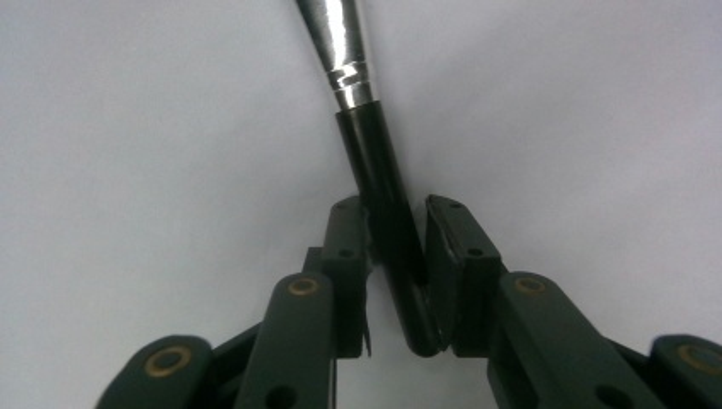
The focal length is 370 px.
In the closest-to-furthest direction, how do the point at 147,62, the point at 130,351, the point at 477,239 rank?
the point at 477,239 → the point at 147,62 → the point at 130,351

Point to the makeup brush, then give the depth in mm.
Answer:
(375, 171), 84 mm

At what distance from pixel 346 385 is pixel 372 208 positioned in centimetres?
6.7

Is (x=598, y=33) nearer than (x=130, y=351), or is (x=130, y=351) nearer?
(x=598, y=33)

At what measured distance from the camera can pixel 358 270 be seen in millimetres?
67

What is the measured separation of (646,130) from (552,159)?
0.03 meters

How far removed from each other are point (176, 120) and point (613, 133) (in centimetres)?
11.8

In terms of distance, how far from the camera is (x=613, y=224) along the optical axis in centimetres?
10.7

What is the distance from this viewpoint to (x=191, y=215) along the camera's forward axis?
0.341 ft

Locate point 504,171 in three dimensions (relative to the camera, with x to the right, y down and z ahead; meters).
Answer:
(0.040, -0.009, 0.102)

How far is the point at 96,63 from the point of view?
9.3cm

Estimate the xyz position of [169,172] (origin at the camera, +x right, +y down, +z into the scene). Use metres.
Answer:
(-0.053, -0.009, 0.100)

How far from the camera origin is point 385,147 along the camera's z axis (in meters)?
0.09

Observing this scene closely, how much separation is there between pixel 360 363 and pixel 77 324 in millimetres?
88

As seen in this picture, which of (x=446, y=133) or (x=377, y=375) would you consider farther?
(x=377, y=375)

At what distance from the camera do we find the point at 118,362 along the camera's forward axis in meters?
0.12

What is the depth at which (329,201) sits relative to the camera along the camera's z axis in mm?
104

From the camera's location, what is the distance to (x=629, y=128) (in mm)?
100
